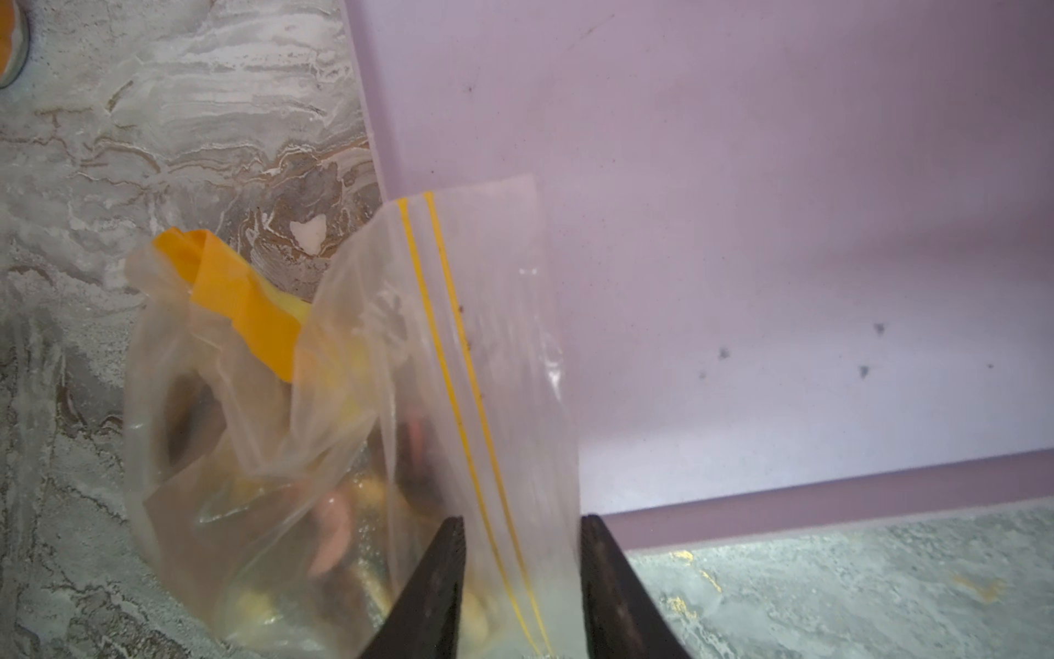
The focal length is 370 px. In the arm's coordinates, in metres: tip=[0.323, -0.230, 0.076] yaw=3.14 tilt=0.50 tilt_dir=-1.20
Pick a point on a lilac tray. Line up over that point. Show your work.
Lilac tray: at (742, 228)
Spot straight below the gripper: (551, 451)
Offset right in the image ~ 0.073 m
Offset up in the image ~ 0.083 m
Image right, in the arm's axes = (cos(yaw), sin(yaw)) = (cos(3.14), sin(3.14)) = (-1.000, 0.002)
Image up, in the arm's axes = (-sin(yaw), cos(yaw)) = (-0.002, -1.000)
Move = offset right * image right + offset up * image up = 0.073 * (-1.000, 0.002) + 0.083 * (-0.002, -1.000) = (-0.073, -0.083) m
Goal = tip + move = (0.323, -0.230) + (-0.073, -0.083) = (0.250, -0.313) m
Distance to move = sqrt((-0.073)**2 + (-0.083)**2) = 0.111 m
Lined up before moving (within 0.02 m)? 0.111 >= 0.02, so no
